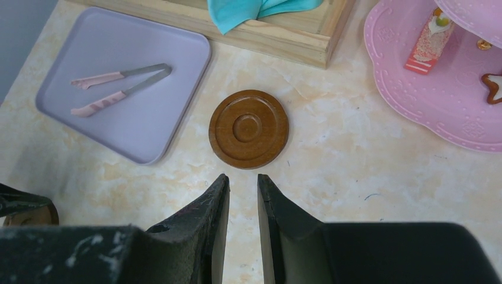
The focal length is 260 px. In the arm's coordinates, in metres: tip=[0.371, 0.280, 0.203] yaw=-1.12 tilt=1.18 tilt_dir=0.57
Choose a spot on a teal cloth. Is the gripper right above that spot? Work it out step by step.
Teal cloth: at (231, 12)
Going straight down, the gripper lands at: (287, 201)
Offset right in the image ~ -0.053 m
Offset up in the image ~ 0.238 m
Image right, in the arm's axes = (cos(yaw), sin(yaw)) = (cos(-1.12), sin(-1.12)) = (0.436, -0.900)
Image up, in the arm's axes = (-sin(yaw), cos(yaw)) = (0.900, 0.436)
Move = offset right * image right + offset up * image up = -0.053 * (0.436, -0.900) + 0.238 * (0.900, 0.436) = (0.191, 0.151) m
New position = tip + move = (0.371, 0.280) + (0.191, 0.151) = (0.562, 0.431) m
Length of the move = sqrt(0.191**2 + 0.151**2) = 0.243 m
Lined up (within 0.02 m)? 0.243 >= 0.02, so no
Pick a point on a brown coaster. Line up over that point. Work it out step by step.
Brown coaster: at (248, 124)
Going straight down, the gripper lands at: (287, 201)
Offset right in the image ~ -0.046 m
Offset up in the image ~ 0.101 m
Image right, in the arm's axes = (cos(yaw), sin(yaw)) = (cos(-1.12), sin(-1.12)) = (0.436, -0.900)
Image up, in the arm's axes = (-sin(yaw), cos(yaw)) = (0.900, 0.436)
Move = offset right * image right + offset up * image up = -0.046 * (0.436, -0.900) + 0.101 * (0.900, 0.436) = (0.071, 0.085) m
New position = tip + move = (0.371, 0.280) + (0.071, 0.085) = (0.442, 0.365) m
Length of the move = sqrt(0.071**2 + 0.085**2) = 0.111 m
Lined up to begin with (within 0.02 m)? 0.111 >= 0.02, so no
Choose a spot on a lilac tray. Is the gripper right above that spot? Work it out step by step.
Lilac tray: at (117, 41)
Going straight down, the gripper lands at: (287, 201)
Offset right in the image ~ -0.289 m
Offset up in the image ~ 0.283 m
Image right, in the arm's axes = (cos(yaw), sin(yaw)) = (cos(-1.12), sin(-1.12)) = (0.436, -0.900)
Image up, in the arm's axes = (-sin(yaw), cos(yaw)) = (0.900, 0.436)
Move = offset right * image right + offset up * image up = -0.289 * (0.436, -0.900) + 0.283 * (0.900, 0.436) = (0.129, 0.383) m
New position = tip + move = (0.371, 0.280) + (0.129, 0.383) = (0.500, 0.663) m
Length of the move = sqrt(0.129**2 + 0.383**2) = 0.404 m
Lined up (within 0.02 m)? 0.404 >= 0.02, so no
